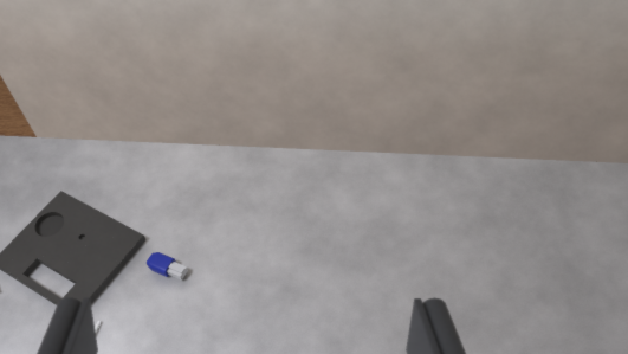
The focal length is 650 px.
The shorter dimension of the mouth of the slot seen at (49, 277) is 2.0 centimetres.
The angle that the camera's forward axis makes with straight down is 39 deg.
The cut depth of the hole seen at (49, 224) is 0.7 centimetres.
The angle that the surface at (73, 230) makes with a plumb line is 89 deg.
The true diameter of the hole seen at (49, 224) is 3.0 centimetres.
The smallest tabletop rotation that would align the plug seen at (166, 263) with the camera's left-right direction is 25 deg.
